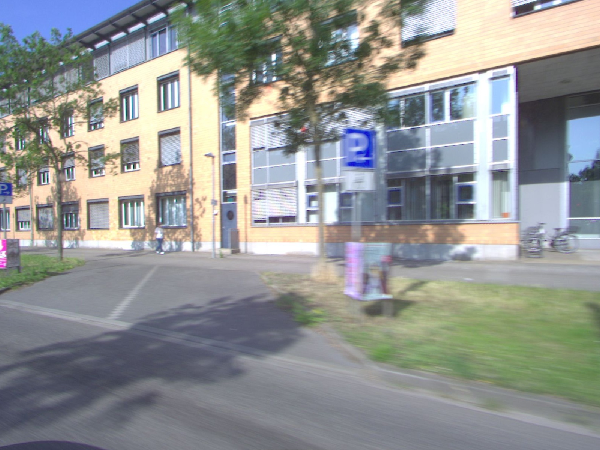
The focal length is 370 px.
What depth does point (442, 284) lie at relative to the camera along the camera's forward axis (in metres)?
8.77

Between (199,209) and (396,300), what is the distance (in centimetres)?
1515

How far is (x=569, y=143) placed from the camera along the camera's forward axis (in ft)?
52.5

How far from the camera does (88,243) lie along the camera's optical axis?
26015 mm

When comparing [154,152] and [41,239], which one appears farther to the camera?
[41,239]

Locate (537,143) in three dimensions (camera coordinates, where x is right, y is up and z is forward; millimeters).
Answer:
(10462, 3433, 16574)

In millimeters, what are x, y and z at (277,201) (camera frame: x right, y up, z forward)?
(-1079, 1067, 17693)

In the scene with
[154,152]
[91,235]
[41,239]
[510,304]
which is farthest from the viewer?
[41,239]

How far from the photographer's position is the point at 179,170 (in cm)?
2112

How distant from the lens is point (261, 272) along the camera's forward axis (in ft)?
38.7

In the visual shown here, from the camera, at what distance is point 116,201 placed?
24235 mm

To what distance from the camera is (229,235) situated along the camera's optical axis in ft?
59.9

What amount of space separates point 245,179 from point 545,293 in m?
13.9

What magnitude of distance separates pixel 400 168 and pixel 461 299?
27.2 ft

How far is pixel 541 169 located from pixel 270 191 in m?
12.1

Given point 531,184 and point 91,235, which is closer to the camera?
point 531,184

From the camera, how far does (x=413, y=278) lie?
961 cm

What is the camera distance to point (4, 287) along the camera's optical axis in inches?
379

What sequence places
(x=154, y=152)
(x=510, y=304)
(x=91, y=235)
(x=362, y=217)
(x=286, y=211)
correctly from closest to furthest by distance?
1. (x=510, y=304)
2. (x=362, y=217)
3. (x=286, y=211)
4. (x=154, y=152)
5. (x=91, y=235)

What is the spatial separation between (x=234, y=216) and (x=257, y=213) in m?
4.21

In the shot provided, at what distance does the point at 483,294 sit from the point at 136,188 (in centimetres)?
2127

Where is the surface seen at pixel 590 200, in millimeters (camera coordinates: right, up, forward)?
(12063, 990, 15651)

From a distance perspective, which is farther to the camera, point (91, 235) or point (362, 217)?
point (91, 235)
